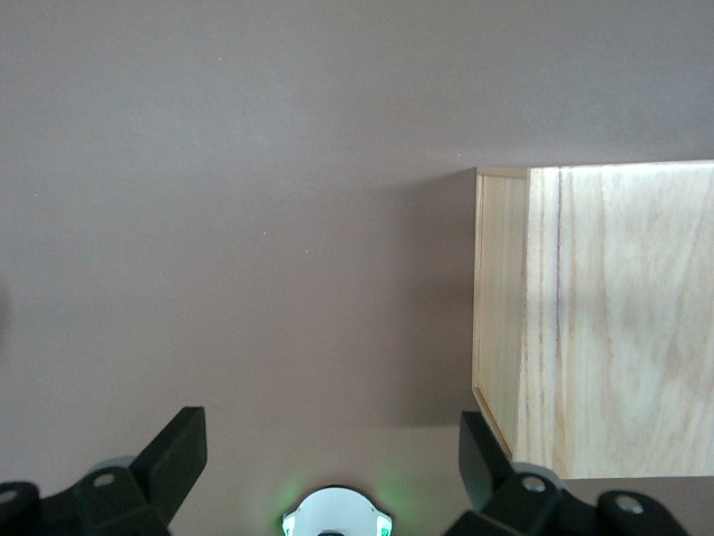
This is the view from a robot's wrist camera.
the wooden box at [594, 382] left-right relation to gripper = Right
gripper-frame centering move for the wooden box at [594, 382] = Right by 25.7 centimetres / down by 7.9 centimetres
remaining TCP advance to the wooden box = 28.5 centimetres
